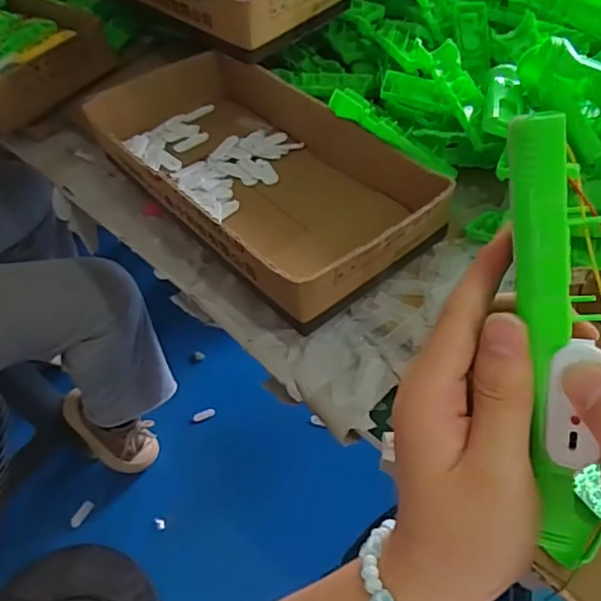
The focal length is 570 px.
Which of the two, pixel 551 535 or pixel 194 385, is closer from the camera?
pixel 551 535

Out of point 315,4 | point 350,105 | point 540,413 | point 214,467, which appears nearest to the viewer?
point 540,413

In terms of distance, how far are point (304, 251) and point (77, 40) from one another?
0.52 m

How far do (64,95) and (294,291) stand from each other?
0.57 meters

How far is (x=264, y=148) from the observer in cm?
72.3

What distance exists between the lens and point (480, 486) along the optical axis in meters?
0.20

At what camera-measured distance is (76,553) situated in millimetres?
1132

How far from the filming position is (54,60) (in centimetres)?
80.0

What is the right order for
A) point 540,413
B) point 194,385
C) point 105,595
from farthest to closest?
point 194,385
point 105,595
point 540,413

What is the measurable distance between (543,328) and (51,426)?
1.23 m

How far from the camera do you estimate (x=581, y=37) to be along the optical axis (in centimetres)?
74.2

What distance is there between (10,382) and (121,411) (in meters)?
0.23

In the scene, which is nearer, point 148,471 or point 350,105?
point 350,105

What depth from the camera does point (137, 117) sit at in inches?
29.53

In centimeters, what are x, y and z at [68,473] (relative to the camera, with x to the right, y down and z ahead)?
(-50.4, 37.6, 123.6)

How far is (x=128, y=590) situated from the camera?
115.2 centimetres

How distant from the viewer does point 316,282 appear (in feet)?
1.62

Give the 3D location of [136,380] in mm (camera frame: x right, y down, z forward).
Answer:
(-318, 156, 1102)

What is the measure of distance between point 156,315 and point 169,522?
20.06 inches

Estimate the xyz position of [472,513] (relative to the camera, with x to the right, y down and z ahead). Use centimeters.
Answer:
(6.1, 7.6, 20.2)

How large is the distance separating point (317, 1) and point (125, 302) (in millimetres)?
549

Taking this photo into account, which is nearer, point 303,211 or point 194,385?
point 303,211

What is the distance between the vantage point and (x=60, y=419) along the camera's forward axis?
4.058 feet
